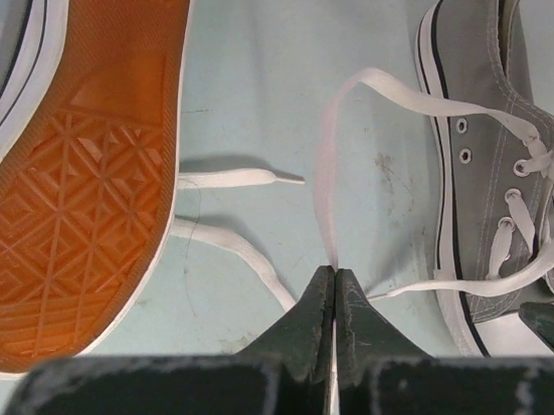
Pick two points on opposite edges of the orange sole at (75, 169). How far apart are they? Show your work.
Physical size ≈ 7.6 cm
Endpoints: (15, 144), (170, 208)
Apparent size = √((170 - 15)² + (208 - 144)²) = 168 px
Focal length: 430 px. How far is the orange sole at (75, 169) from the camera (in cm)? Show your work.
Distance from the camera = focal length × physical size / apparent size = 430 × 7.6 / 168 = 19.5 cm
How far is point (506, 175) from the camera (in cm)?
23.9
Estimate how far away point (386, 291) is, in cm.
28.3
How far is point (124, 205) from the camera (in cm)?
21.2
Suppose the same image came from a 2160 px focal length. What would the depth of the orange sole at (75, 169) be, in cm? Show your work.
Distance from the camera = focal length × physical size / apparent size = 2160 × 7.6 / 168 = 97.7 cm
